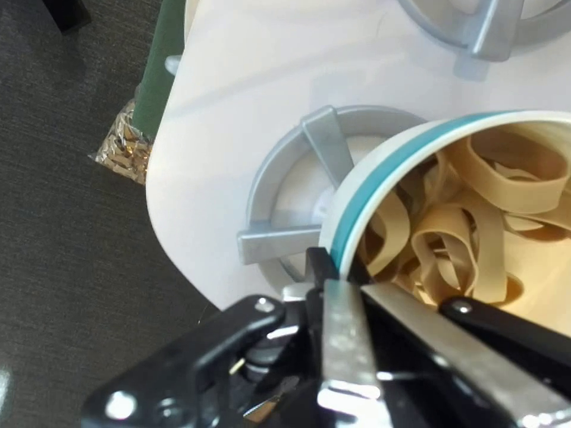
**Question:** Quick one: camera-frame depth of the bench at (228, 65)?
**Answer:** 22.7 cm, roughly.

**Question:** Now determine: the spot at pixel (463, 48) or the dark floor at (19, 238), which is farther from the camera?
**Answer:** That's the dark floor at (19, 238).

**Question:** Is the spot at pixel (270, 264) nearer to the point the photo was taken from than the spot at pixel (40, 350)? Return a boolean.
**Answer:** True

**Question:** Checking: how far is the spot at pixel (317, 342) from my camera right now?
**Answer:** I'd say 10.0 cm.

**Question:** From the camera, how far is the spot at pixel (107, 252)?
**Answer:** The depth is 114.7 cm.

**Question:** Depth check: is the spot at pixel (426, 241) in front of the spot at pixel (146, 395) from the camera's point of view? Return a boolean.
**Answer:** False

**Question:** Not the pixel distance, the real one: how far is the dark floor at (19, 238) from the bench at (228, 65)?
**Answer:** Close to 111.0 cm.

